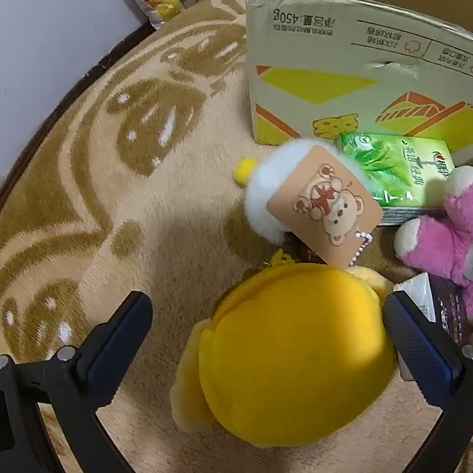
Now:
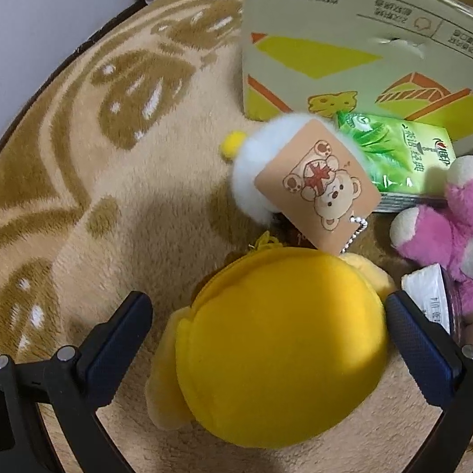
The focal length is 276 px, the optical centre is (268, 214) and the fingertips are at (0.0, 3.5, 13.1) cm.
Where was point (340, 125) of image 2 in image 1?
[343, 147]
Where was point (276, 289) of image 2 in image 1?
[290, 299]
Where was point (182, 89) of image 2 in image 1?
[194, 116]
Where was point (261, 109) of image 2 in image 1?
[270, 135]
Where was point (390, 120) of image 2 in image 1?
[390, 138]
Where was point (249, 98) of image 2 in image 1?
[258, 125]
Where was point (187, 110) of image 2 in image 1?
[200, 137]
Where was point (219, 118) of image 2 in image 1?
[231, 145]
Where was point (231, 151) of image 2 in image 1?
[243, 177]
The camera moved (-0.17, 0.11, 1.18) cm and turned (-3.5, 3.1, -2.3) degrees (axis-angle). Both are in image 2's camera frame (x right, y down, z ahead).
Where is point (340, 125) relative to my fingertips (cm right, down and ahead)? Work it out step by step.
Match in image 1: (343, 147)
Lens distortion: small
With the camera's turn undone = (343, 147) rotated by (3.5, -3.1, 2.3) degrees = (331, 133)
Parallax in x = 331 − 340 = -9 px, too small to triangulate
Depth ≈ 13.9 cm
Right of the camera ≈ 3.9 cm
Down from the camera ≈ -4.8 cm
Offset = (right, down, depth) − fingertips = (3.9, -4.8, 13.9) − (0.0, 3.5, 13.1) = (3.9, -8.3, 0.8) cm
Between the fingers? no
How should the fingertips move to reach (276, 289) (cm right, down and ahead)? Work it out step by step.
Match in image 1: (290, 299)
Lens distortion: small
With the camera's turn undone = (290, 299) rotated by (3.5, -3.1, 2.3) degrees = (272, 281)
Parallax in y = 281 − 289 = -8 px, too small to triangulate
Depth ≈ 9.2 cm
Right of the camera = (x − centre x) × depth ÷ focal length = (276 − 268) × 9.2 ÷ 276 = 0.3 cm
Down from the camera = (y − centre y) × depth ÷ focal length = (289 − 214) × 9.2 ÷ 276 = 2.5 cm
Offset = (right, down, depth) − fingertips = (0.3, 2.5, 9.2) − (0.0, 3.5, 13.1) = (0.3, -1.0, -3.9) cm
Between the fingers? no
